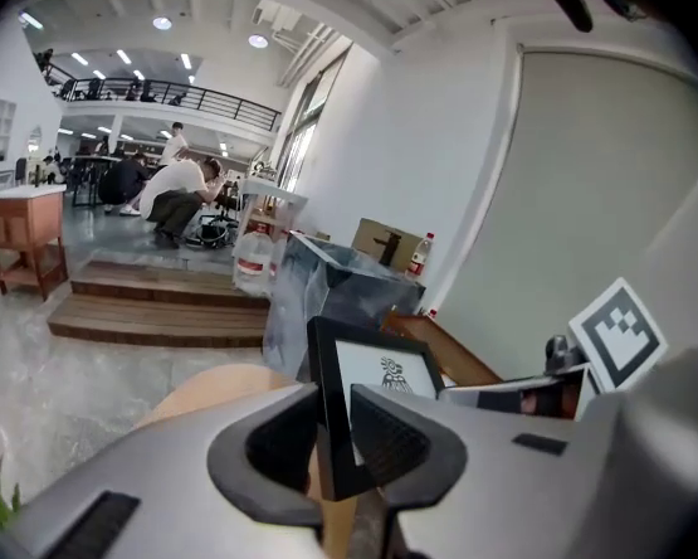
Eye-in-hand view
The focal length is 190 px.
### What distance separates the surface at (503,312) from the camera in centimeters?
75.1

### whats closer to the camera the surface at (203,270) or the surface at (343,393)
surface at (343,393)

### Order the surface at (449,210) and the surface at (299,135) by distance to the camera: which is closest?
surface at (449,210)

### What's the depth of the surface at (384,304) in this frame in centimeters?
74.0

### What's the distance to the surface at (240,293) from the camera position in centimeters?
131.6

